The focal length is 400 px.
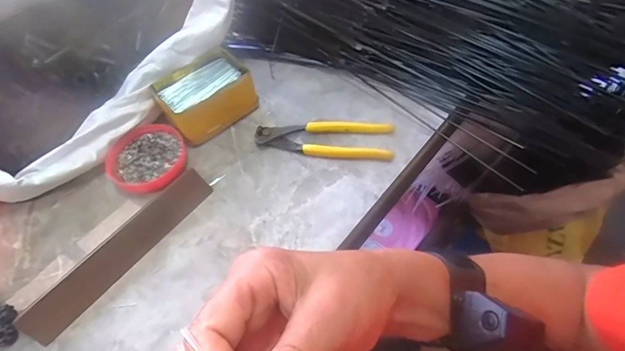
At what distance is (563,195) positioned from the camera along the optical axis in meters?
0.836

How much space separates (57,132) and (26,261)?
0.154 m

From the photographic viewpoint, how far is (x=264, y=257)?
206 mm

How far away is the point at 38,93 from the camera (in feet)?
1.708

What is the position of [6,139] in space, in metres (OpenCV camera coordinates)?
(-0.377, -0.045, 0.497)

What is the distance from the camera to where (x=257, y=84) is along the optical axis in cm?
56.6

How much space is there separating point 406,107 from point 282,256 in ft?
1.180

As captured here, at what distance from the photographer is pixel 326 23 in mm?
574

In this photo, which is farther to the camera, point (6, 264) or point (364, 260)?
point (6, 264)

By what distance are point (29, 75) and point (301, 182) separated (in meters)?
0.386

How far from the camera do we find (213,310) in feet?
0.606

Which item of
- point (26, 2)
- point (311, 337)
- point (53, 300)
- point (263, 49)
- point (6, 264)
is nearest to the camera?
point (311, 337)

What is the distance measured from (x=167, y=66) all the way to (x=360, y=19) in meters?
0.270

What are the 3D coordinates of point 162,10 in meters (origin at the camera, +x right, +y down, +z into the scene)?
(-0.196, -0.217, 0.528)

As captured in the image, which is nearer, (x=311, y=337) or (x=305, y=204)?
(x=311, y=337)

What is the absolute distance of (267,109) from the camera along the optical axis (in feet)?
1.772

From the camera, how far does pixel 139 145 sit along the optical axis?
1.655ft

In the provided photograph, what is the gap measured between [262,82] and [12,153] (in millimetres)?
319

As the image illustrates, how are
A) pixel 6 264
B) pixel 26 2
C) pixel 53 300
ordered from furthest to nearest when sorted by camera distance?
pixel 26 2 → pixel 6 264 → pixel 53 300

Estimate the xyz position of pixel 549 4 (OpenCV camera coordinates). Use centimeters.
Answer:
(30.9, -22.3, 52.7)

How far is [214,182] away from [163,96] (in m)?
0.140

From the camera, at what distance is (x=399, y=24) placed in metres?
0.550

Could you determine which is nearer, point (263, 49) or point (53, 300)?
point (53, 300)
